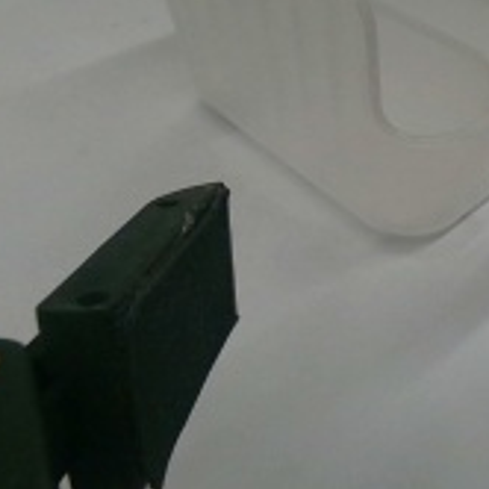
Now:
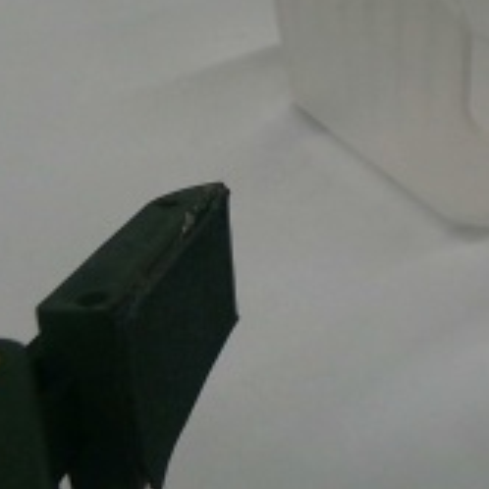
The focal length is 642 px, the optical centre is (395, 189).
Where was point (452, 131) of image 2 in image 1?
[367, 134]
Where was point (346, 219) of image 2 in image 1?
[259, 235]
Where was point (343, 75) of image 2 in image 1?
[245, 68]
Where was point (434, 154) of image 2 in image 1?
[351, 160]
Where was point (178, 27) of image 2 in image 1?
[73, 13]
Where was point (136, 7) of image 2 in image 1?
out of view
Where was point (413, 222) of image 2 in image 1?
[337, 234]
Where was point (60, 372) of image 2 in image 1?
on the gripper
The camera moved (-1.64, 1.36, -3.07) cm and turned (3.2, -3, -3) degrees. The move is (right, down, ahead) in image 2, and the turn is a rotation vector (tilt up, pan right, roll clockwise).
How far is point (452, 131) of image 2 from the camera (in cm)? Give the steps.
Match in image 1: (367, 134)
Lens distortion: small
Corrected for the turn = (367, 134) rotated by (-3.2, 3, 3) degrees = (403, 170)
Parallax in x = 403 - 452 = -49 px
Pixels from centre = 403 - 395 = 8 px
Depth = (focal length · move right - pixels from centre · move ahead) / parallax = (642 · (-1.64) - 8 · (-3.07)) / (-49) = (-1052.88 - (-24.56)) / (-49) = -1028.32 / (-49) = 21.0 cm
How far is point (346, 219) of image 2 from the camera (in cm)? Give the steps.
Match in image 1: (259, 235)
Lens distortion: small
Corrected for the turn = (259, 235) rotated by (-3.2, 3, 3) degrees = (290, 264)
Parallax in x = 290 - 346 = -56 px
Pixels from centre = 290 - 395 = -105 px
Depth = (focal length · move right - pixels from centre · move ahead) / parallax = (642 · (-1.64) - (-105) · (-3.07)) / (-56) = (-1052.88 - 322.35) / (-56) = -1375.23 / (-56) = 24.6 cm
